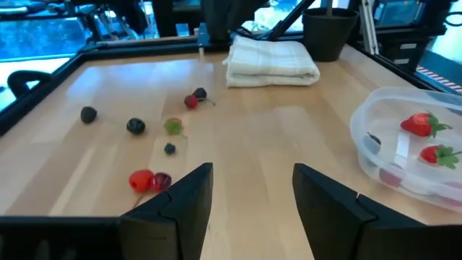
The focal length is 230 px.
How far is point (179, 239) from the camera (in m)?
0.06
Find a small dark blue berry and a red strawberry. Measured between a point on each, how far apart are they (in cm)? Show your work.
Small dark blue berry: at (170, 149), depth ≈ 30.4 cm
Red strawberry: at (422, 125), depth ≈ 30.0 cm
Offset in the image plane ≈ 32.9 cm
Depth offset = 30.4 - 30.0 = 0.4 cm
Total distance = √(offset in the image plane² + depth offset²) = √(32.9² + 0.4²) = 32.9 cm
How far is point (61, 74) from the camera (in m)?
0.51
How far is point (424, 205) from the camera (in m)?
0.23
